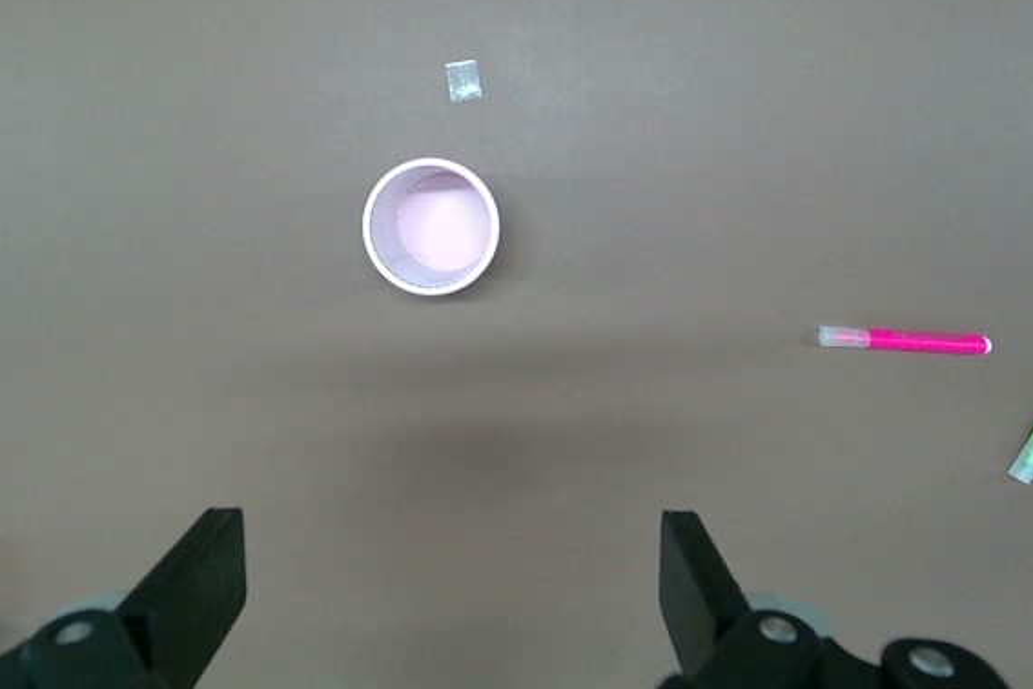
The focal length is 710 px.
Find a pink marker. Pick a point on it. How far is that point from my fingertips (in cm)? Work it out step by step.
Where the fingertips would meet: pixel (455, 526), depth: about 16.4 cm
Pink marker: pixel (835, 338), depth: about 55.4 cm
Ahead = object depth - fingertip depth = 55.4 - 16.4 = 39.0 cm
Right of the fingertips: about 27.5 cm
Down from the fingertips: about 0.0 cm
Total distance = sqrt(ahead^2 + right^2 + down^2) = sqrt(39.0^2 + 27.5^2 + 0.0^2) = 47.7 cm
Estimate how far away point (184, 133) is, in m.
0.557
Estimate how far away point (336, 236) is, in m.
0.561
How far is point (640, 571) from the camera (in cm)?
57.9
